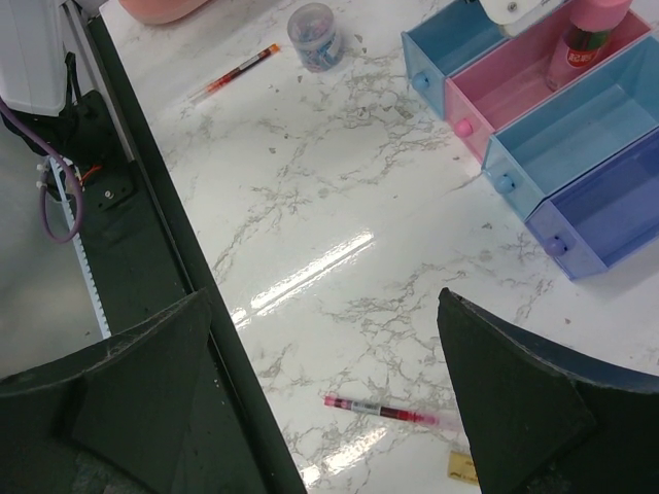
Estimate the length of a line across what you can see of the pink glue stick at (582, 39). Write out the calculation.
True size: about 4.0 cm
Edges: (566, 31), (604, 51)
Apparent size = sqrt((604 - 566)^2 + (51 - 31)^2) = 43 px
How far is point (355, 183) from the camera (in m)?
0.47
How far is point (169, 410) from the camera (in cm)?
11.3
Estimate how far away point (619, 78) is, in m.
0.41
